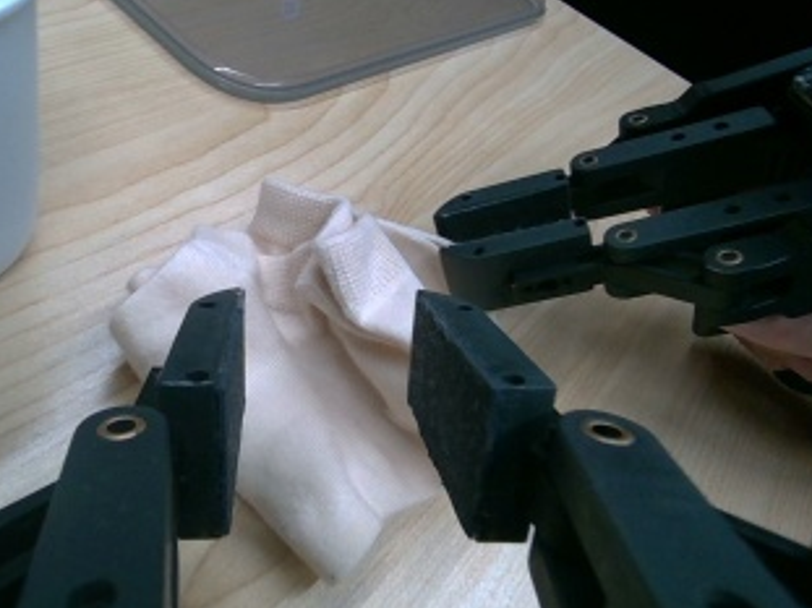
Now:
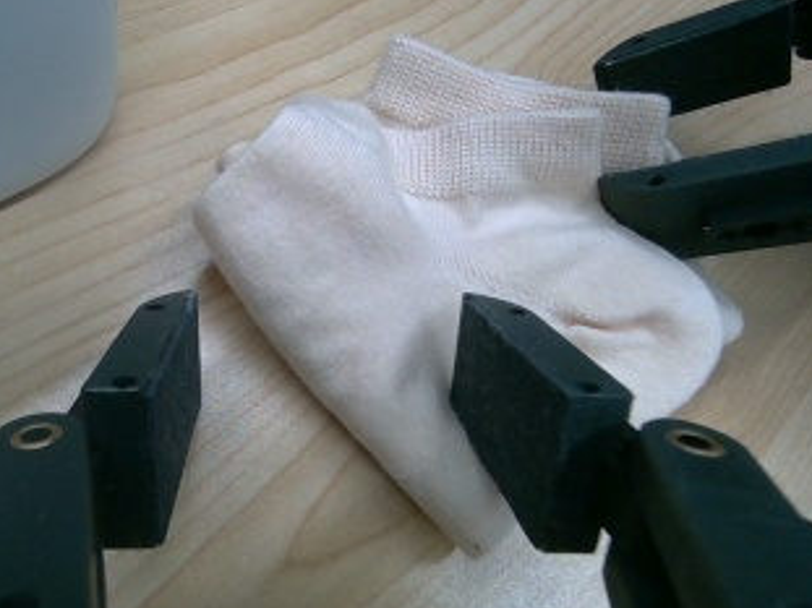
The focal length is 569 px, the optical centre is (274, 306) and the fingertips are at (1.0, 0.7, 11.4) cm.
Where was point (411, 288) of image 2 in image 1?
[279, 379]
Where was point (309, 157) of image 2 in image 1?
[202, 281]
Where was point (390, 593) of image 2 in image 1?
out of view
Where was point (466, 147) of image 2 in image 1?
[318, 267]
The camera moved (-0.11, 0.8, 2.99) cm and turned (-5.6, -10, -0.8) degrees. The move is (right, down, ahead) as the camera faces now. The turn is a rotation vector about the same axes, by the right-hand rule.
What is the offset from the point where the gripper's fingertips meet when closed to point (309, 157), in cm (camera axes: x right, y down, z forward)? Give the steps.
In image 1: (202, 281)
Lens distortion: small
With the camera's turn undone = (202, 281) rotated by (5.6, 10, 0.8) degrees = (302, 225)
Parallax in y = 225 - 157 = 68 px
Pixels from centre = 225 - 306 = -81 px
Depth = (focal length × move down - pixels from centre × move ahead) / parallax = (569 × 0.8 - (-81) × 2.99) / 68 = (455.2 - (-242.19)) / 68 = 697.39 / 68 = 10.3 cm
Right of the camera = (x - centre x) × depth / focal length = (309 - 274) × 10.3 / 569 = 0.6 cm
Down from the camera = (y - centre y) × depth / focal length = (157 - 306) × 10.3 / 569 = -2.7 cm
From the fingertips = (right, down, depth) - fingertips = (0.6, -2.7, 10.3) - (1.0, 0.7, 11.4) = (-0.4, -3.4, -1.1) cm
Between the fingers? no
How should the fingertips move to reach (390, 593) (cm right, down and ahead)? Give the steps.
In image 1: out of view, so can't triangulate
Depth by eye ≈ 9.7 cm
Right of the camera = (x - centre x) × depth / focal length = (390 - 274) × 9.7 / 569 = 2.0 cm
Down from the camera = (y - centre y) × depth / focal length = (593 - 306) × 9.7 / 569 = 4.9 cm
From the fingertips = (right, down, depth) - fingertips = (2.0, 4.9, 9.7) - (1.0, 0.7, 11.4) = (1.0, 4.2, -1.7) cm
Between the fingers? no
